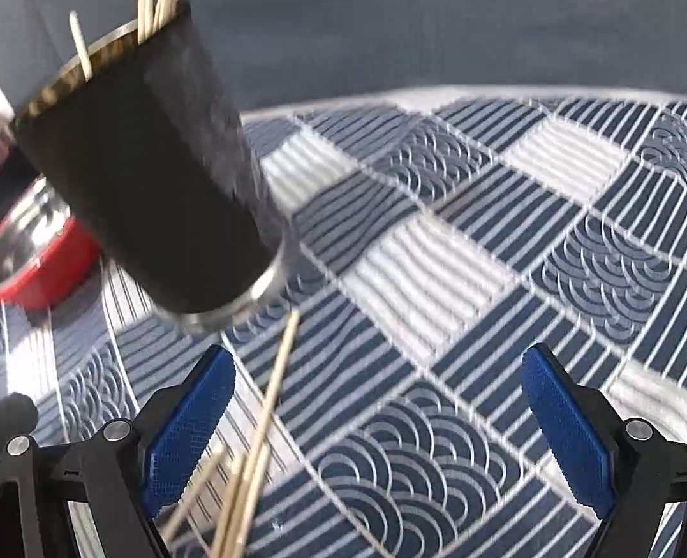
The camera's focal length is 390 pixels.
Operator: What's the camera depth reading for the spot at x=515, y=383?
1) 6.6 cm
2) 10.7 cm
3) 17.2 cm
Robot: 3
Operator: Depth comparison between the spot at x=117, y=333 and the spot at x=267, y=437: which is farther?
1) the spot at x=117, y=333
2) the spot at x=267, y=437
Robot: 1
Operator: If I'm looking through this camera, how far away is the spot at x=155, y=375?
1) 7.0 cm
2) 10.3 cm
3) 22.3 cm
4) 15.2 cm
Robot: 3
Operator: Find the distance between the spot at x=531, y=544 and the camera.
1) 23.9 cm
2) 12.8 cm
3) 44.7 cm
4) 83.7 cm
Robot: 2
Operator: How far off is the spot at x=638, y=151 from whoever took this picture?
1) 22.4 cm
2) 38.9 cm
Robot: 1
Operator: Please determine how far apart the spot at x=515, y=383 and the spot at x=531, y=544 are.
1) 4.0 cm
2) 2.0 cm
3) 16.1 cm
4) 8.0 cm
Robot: 4
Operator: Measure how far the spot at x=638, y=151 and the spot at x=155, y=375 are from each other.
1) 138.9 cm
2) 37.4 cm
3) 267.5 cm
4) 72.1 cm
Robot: 2
